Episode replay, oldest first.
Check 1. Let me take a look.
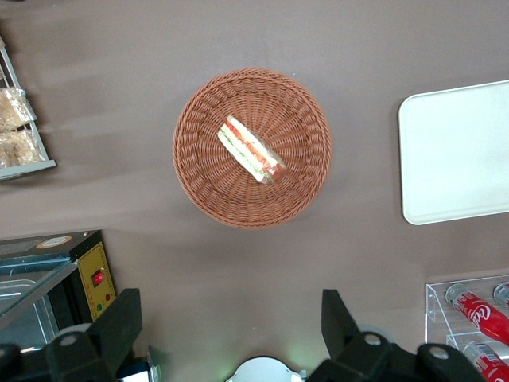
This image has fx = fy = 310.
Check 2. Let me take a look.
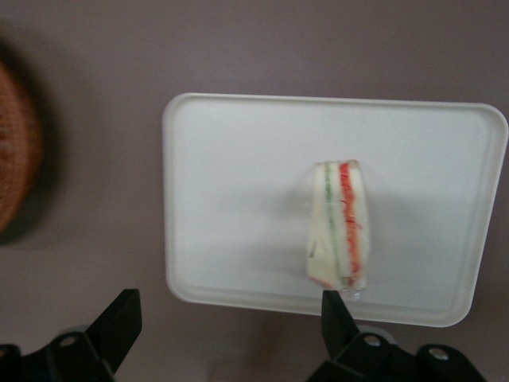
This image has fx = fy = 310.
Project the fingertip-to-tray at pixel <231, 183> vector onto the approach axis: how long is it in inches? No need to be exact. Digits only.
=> 9
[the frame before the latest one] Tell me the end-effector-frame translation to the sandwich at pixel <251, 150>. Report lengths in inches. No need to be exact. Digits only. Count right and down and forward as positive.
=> 0, -3, 15
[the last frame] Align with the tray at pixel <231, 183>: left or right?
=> left
